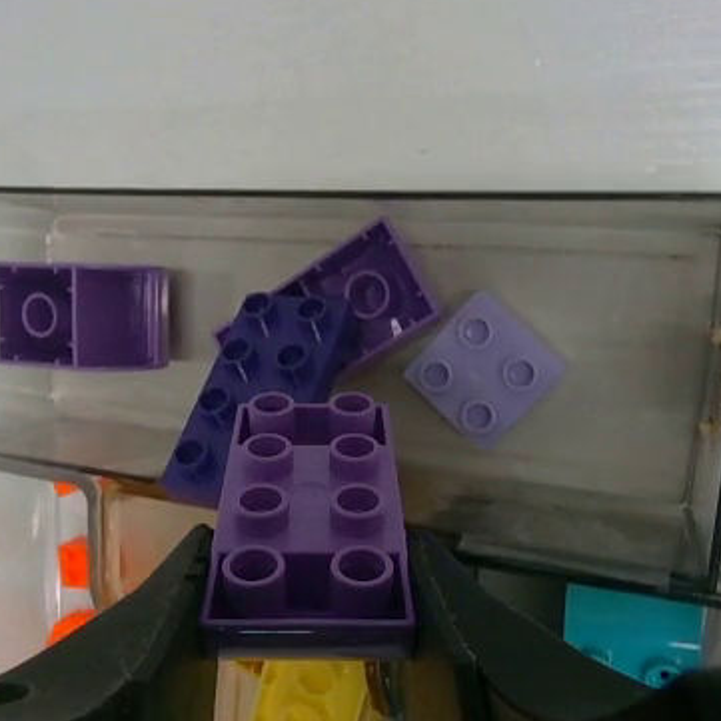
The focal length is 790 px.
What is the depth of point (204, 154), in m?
0.26
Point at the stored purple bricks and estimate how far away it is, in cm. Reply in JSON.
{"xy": [80, 312], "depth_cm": 23.1}
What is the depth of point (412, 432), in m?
0.24
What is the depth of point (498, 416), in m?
0.21
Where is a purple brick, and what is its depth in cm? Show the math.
Pixel: (310, 508)
Edges: (217, 520), (403, 523)
Span in the image = √((403 - 217)² + (523 - 520)²) = 186 px
Physical span ≈ 3.2 cm
Distance = focal length · physical span / span in the image = 790 · 3.2 / 186 = 13.6 cm
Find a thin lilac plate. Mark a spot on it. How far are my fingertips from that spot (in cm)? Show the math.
Where the fingertips would meet: at (308, 546), depth ≈ 14.9 cm
Thin lilac plate: at (480, 366), depth ≈ 21.1 cm
Ahead = object depth - fingertip depth = 21.1 - 14.9 = 6.2 cm
Right of the fingertips ≈ 4.5 cm
Down from the fingertips ≈ -3.8 cm
Total distance = √(ahead² + right² + down²) = √(6.2² + 4.5² + (-3.8)²) = 8.6 cm
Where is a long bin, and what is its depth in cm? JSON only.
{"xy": [630, 258], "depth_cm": 21.2}
